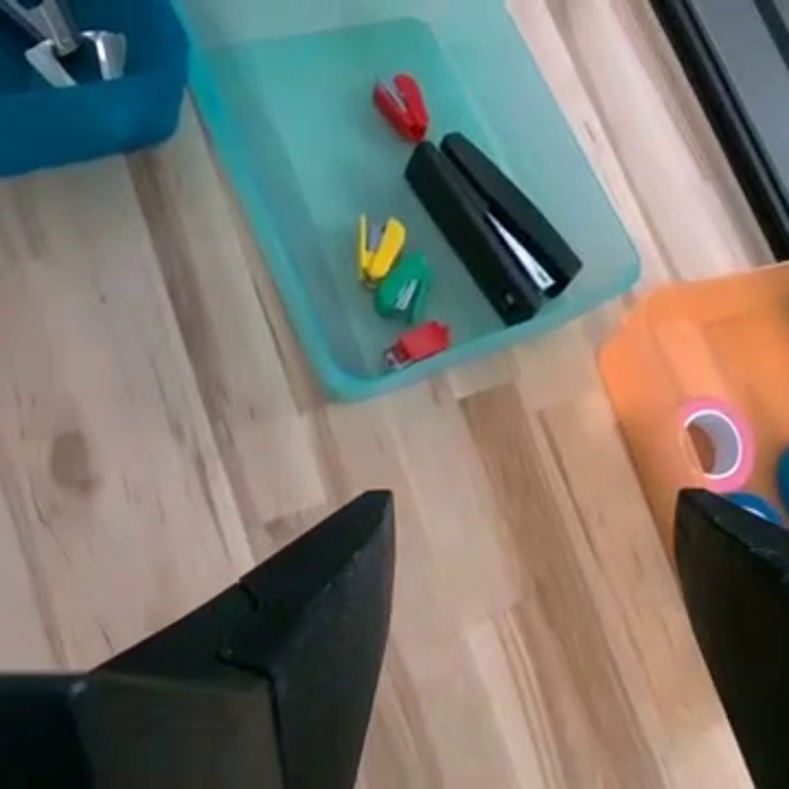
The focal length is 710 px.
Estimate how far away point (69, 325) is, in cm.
35.9
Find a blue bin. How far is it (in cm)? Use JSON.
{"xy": [14, 123], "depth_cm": 33.1}
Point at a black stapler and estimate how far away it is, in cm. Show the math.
Location: (516, 253)
Opposite edges: (424, 143), (547, 297)
Size in the image = sqrt((547 - 424)**2 + (297 - 143)**2) = 197 px
True size ~ 11.7 cm
Distance = focal length * true size / size in the image = 710 * 11.7 / 197 = 42.2 cm
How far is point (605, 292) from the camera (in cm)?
39.6
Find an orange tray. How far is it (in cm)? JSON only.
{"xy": [779, 338], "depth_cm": 50.0}
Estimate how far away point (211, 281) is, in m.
0.388
